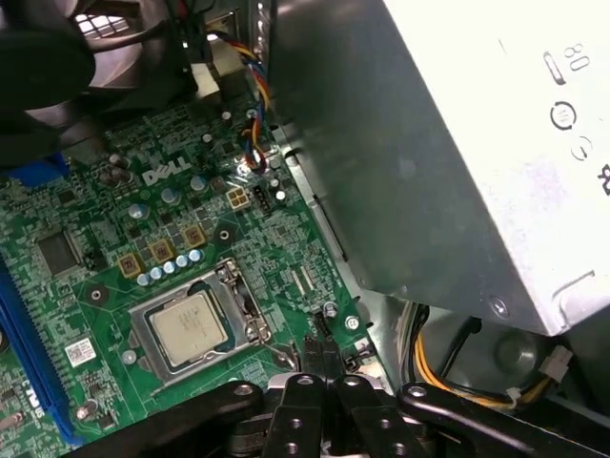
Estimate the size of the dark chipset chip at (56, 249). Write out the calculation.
True span ≈ 2.0 cm
Opposite edges: (50, 235), (66, 270)
Apparent span = √((66 - 50)² + (270 - 235)²) = 38 px
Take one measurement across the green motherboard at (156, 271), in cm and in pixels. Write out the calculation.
True span ≈ 16.0 cm
Opposite edges: (33, 323), (308, 209)
Apparent span = √((308 - 33)² + (323 - 209)²) = 298 px
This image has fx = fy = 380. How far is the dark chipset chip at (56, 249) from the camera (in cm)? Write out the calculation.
Depth = focal length · true span / apparent span = 380 · 2.0 / 38 = 20.0 cm
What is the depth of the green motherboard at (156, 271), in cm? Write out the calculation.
Depth = focal length · true span / apparent span = 380 · 16.0 / 298 = 20.4 cm
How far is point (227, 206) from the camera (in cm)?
21.4
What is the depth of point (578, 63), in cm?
8.4
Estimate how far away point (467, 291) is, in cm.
10.4
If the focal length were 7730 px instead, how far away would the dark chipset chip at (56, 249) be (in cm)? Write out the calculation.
Depth = focal length · true span / apparent span = 7730 · 2.0 / 38 = 406.8 cm
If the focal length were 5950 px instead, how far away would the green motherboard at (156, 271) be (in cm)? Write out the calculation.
Depth = focal length · true span / apparent span = 5950 · 16.0 / 298 = 319.5 cm
